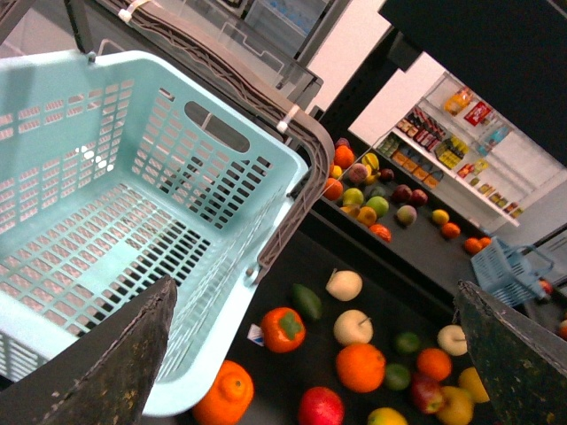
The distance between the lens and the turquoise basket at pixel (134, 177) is 53.5 cm.
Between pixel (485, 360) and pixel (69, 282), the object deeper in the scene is pixel (69, 282).
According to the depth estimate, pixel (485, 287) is 145.0 cm from the camera.
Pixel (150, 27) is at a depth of 25.8 cm.
